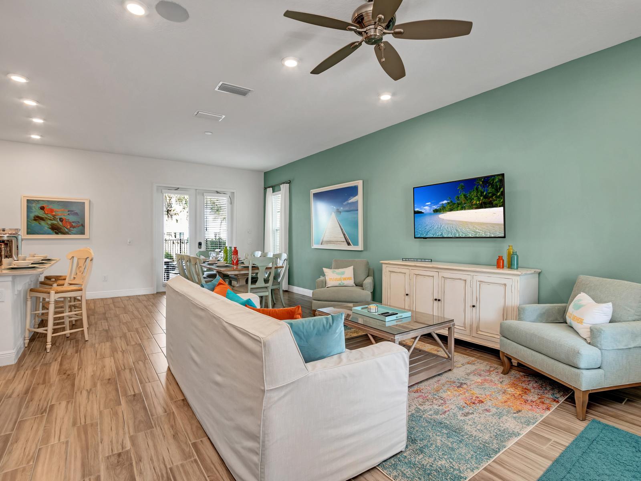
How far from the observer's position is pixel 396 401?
179 centimetres

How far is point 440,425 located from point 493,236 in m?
2.25

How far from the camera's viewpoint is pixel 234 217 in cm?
780

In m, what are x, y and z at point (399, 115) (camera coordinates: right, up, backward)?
(1.06, 1.68, -4.46)

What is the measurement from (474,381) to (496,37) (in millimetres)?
2835

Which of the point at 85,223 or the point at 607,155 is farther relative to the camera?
the point at 85,223

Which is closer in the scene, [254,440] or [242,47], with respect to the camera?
[254,440]

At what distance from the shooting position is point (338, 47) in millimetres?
2865

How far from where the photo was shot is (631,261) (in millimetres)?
2777

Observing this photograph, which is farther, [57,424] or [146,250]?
[146,250]

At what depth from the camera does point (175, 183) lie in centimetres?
705

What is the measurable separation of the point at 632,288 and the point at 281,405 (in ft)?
9.08

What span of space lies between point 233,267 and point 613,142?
15.2 ft

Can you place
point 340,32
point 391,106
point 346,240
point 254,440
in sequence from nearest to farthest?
point 254,440 < point 340,32 < point 391,106 < point 346,240

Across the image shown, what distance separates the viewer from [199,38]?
2703 millimetres

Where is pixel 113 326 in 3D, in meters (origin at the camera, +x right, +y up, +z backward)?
(-2.77, -1.15, -4.45)

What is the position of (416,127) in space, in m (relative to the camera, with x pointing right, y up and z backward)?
(1.31, 1.55, -4.54)

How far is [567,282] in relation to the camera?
3150 mm

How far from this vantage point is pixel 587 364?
223 centimetres

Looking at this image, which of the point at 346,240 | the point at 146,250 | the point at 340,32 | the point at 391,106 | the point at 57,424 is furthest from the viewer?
the point at 146,250

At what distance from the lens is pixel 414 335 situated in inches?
104

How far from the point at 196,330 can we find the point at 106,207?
5.51 m

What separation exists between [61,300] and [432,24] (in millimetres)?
6689
